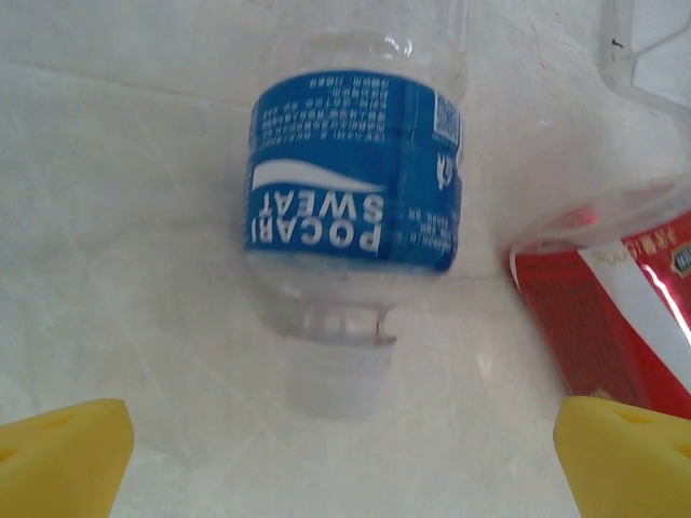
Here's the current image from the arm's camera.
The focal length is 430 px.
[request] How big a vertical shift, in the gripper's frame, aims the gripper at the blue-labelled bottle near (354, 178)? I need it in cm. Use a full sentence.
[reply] In the gripper frame, the blue-labelled bottle near (354, 178)'s up/down displacement from the approach line is 4.6 centimetres up.
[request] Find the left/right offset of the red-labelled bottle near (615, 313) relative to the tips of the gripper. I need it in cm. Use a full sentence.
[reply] The lateral shift required before the jaws line up with the red-labelled bottle near (615, 313) is 9.0 centimetres right.
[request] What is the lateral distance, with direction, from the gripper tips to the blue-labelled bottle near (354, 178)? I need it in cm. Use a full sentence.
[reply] To be in line with the blue-labelled bottle near (354, 178), the fingertips should slide 0.3 centimetres right.
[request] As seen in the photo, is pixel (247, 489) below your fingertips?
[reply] Yes.
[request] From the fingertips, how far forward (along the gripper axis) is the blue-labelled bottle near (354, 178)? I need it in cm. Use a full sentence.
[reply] Looking down the gripper's axis, the fingertips are behind the blue-labelled bottle near (354, 178) by 2.8 centimetres.
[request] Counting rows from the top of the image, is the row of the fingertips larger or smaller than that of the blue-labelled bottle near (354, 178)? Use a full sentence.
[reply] The row number is larger for the fingertips.
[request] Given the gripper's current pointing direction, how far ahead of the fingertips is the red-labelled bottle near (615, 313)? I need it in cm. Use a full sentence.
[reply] The forward offset of the red-labelled bottle near (615, 313) from the gripper's fingertips along the gripper's pointing direction is 4.7 centimetres.
